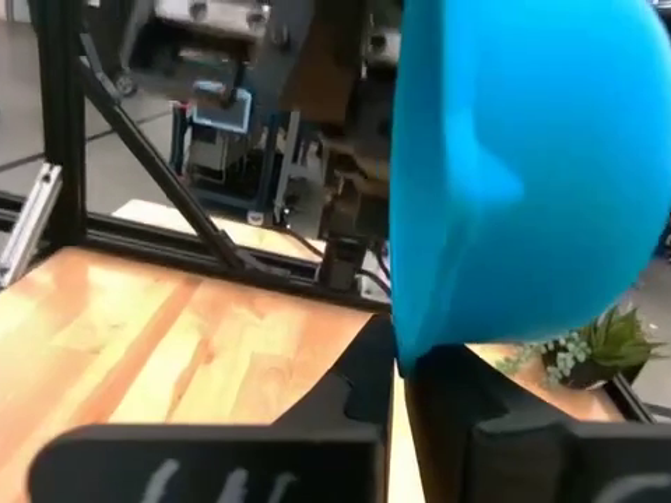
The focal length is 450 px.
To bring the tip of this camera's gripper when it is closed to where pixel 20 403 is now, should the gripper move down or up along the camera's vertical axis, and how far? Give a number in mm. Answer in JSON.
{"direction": "down", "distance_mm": 103}

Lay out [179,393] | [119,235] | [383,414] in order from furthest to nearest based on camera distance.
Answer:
[119,235]
[179,393]
[383,414]

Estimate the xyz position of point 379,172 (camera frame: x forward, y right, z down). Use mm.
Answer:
(179, 18, -31)

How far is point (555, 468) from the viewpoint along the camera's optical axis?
0.037 m

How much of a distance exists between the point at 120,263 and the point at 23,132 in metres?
3.298

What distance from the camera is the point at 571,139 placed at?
0.062m

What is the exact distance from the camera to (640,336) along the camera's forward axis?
492 millimetres

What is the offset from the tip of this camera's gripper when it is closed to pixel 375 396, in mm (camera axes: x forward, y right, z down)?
(-43, -8, 2)

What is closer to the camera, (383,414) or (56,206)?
(383,414)

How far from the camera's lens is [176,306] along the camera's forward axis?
52.6 cm

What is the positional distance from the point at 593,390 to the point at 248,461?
2.054 feet

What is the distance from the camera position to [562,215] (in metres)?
0.065

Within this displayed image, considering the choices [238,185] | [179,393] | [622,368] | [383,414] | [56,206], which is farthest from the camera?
[238,185]

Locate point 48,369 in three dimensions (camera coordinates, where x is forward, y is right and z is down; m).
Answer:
(0.405, -0.255, 0.105)

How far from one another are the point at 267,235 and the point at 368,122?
0.566m

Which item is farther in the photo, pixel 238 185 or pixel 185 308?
pixel 238 185

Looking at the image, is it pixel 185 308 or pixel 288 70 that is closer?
pixel 288 70

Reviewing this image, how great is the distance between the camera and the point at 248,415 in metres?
0.407

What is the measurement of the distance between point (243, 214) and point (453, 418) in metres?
2.691

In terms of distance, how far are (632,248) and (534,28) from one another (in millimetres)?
36

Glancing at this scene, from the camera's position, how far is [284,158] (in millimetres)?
2687

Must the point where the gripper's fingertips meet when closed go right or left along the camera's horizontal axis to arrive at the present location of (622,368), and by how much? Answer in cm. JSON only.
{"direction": "right", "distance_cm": 31.7}

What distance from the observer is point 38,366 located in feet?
1.329

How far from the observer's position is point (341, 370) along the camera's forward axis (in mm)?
74

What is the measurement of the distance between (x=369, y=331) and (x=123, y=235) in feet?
1.942

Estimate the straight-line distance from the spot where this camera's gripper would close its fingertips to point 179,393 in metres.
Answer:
0.358

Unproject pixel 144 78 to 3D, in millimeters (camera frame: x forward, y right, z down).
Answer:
(151, -63, -57)
